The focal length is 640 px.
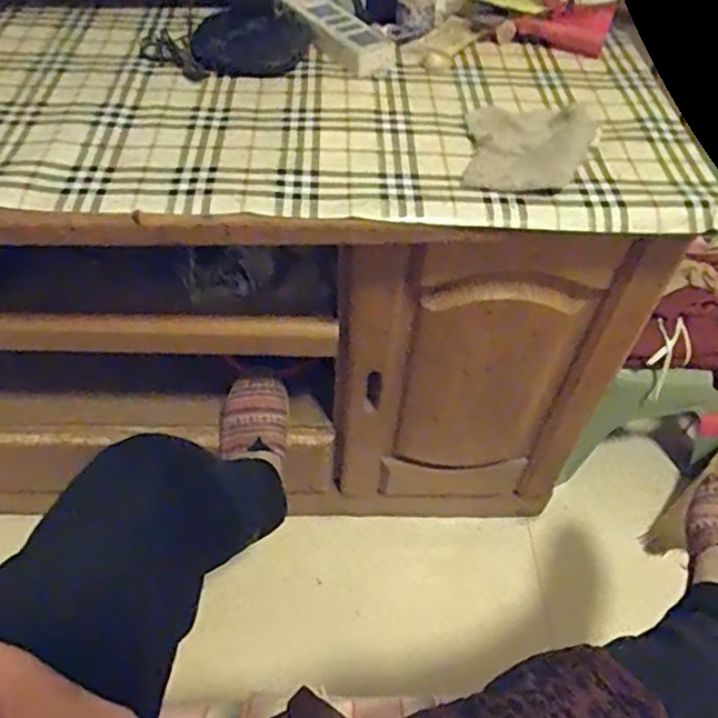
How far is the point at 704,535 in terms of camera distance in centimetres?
72.8

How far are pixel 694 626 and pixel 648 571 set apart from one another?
0.56 metres

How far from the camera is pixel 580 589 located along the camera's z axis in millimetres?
1065

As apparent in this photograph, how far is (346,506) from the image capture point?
109.5 cm

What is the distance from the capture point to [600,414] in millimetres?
1052

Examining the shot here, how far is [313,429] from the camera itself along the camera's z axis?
0.95 metres

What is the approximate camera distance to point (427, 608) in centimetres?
106.4

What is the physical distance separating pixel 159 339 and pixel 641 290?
560mm

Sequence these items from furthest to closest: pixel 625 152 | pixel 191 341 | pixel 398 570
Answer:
pixel 398 570 → pixel 191 341 → pixel 625 152

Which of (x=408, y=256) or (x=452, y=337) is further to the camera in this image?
(x=452, y=337)

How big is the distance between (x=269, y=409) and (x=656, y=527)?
0.74 meters

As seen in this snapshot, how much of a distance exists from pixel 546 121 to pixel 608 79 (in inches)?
6.49

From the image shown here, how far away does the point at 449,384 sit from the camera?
0.86m

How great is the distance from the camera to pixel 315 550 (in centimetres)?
110.2

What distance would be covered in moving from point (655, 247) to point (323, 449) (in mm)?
533

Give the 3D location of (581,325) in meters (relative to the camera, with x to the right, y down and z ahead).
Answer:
(0.267, -0.041, 0.772)

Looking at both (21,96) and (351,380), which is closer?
(21,96)

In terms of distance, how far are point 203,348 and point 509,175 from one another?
0.41m

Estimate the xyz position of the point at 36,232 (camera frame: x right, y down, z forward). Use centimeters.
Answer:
(-29.0, -11.3, 57.9)

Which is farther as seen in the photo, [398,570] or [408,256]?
[398,570]

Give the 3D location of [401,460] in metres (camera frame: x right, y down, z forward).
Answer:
(0.067, 0.158, 1.004)

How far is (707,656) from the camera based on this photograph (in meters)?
0.54

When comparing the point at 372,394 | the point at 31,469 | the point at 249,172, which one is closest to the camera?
the point at 249,172
